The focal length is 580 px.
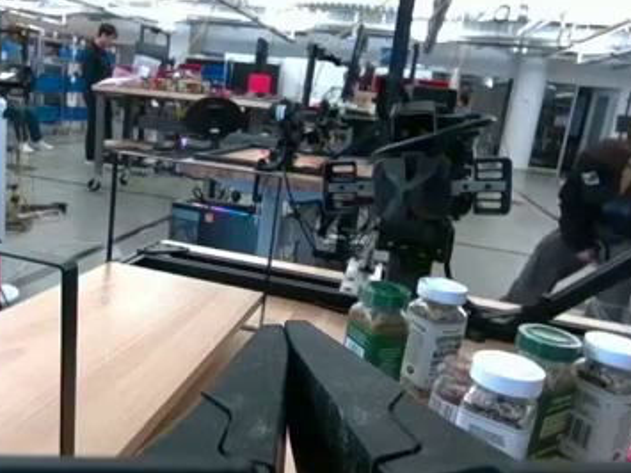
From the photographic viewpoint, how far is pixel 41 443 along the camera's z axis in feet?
1.052

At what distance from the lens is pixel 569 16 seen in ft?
12.889

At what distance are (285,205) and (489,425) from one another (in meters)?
2.524

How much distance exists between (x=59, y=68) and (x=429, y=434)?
482.2cm

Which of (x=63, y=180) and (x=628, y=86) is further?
(x=63, y=180)

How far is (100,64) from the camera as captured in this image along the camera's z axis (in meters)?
4.157

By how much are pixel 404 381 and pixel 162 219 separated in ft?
12.199

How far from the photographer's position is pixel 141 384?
40.9 centimetres

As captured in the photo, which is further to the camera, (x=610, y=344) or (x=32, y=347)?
(x=610, y=344)

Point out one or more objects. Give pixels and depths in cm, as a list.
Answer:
- table [585,388]: 48.1 cm

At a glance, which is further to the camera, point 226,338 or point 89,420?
point 226,338

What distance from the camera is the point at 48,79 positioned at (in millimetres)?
4236

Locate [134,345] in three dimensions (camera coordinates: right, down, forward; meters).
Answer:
(-0.154, 0.093, 0.470)

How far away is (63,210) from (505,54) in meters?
3.312

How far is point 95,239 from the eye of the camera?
3.749 m

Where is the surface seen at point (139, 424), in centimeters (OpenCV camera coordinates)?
(-11.5, 12.2, 36.0)

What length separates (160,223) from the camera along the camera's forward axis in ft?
13.164

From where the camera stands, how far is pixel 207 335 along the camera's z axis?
0.515 metres
